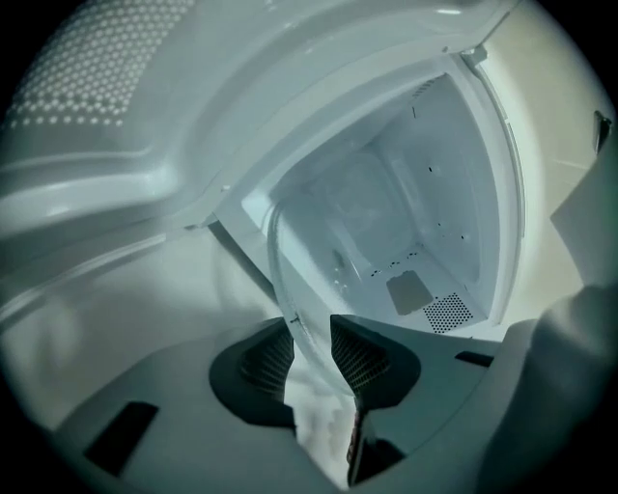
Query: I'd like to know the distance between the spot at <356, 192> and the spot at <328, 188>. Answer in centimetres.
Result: approx. 6.2 centimetres
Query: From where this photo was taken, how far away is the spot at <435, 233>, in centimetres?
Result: approx. 24.6 centimetres
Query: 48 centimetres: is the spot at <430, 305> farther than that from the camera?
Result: no
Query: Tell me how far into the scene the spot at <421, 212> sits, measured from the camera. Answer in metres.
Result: approx. 0.258 metres
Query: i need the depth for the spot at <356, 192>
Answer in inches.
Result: approx. 11.8 inches
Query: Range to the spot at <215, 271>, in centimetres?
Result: approx. 11.1 centimetres
